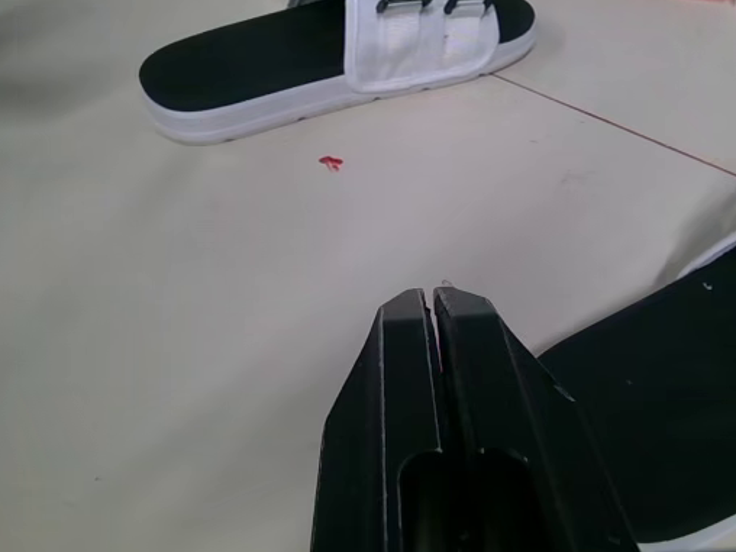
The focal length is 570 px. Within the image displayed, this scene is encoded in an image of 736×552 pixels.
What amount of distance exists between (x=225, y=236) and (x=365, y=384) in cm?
21.3

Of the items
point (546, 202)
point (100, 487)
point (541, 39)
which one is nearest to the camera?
point (100, 487)

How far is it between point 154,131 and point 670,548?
30.9 cm

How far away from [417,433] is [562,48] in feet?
1.284

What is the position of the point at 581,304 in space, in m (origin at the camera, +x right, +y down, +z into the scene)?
(0.093, 0.013, 0.243)

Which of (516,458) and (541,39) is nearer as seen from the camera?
(516,458)

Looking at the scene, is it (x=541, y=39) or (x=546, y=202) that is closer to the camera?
(x=546, y=202)

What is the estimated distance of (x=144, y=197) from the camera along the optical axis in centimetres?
28.9

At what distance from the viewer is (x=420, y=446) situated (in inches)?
2.44

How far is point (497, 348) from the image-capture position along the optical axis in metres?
0.073

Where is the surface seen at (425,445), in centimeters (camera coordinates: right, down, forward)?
(0.6, 1.9, 6.2)

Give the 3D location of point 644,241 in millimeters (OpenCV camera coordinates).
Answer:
(133, -17, 267)

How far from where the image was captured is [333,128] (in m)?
0.323

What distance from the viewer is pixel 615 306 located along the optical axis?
24.3 cm

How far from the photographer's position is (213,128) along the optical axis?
317 millimetres

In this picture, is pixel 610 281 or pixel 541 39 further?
pixel 541 39

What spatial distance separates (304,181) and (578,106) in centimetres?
17.7

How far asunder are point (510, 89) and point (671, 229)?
13.8cm

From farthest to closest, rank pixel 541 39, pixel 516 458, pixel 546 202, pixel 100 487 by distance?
1. pixel 541 39
2. pixel 546 202
3. pixel 100 487
4. pixel 516 458

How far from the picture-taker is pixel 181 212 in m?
0.282

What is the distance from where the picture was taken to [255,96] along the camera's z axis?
31.6 cm

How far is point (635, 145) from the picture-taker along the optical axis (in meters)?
0.316

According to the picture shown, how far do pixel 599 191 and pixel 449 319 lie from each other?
0.797 ft
